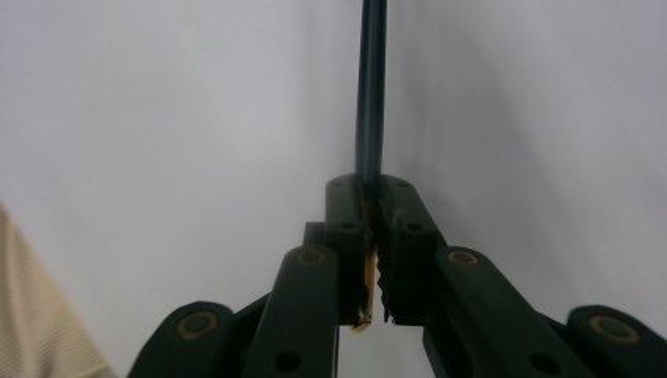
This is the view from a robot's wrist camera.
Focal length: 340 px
| the spot at pixel (169, 140) distance from viewpoint | 14.2 cm. |
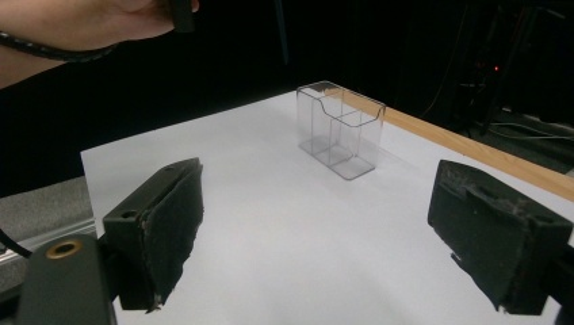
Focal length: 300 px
| the spot at pixel (298, 69) distance from viewpoint | 145.6 cm. |
